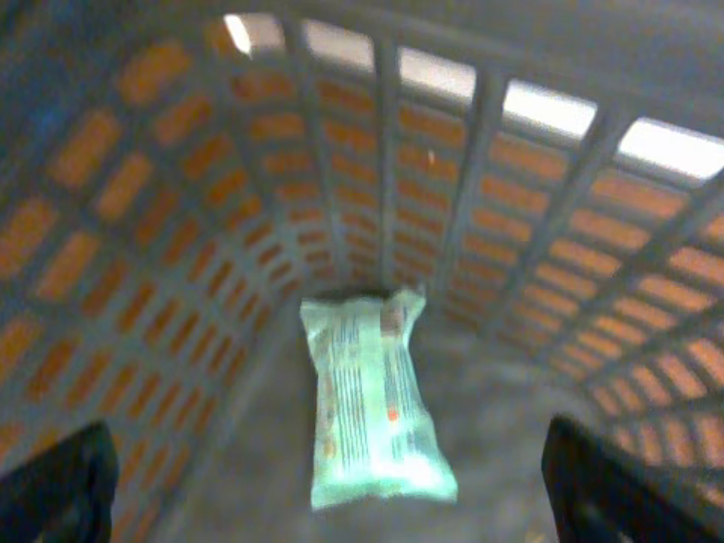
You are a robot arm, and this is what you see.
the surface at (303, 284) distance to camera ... 335mm.
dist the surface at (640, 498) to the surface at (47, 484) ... 85mm.
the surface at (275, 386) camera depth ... 330mm.
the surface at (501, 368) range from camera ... 321mm.
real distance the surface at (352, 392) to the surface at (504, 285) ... 108mm.
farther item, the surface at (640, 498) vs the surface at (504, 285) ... The surface at (504, 285).
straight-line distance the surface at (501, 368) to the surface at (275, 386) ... 150mm.
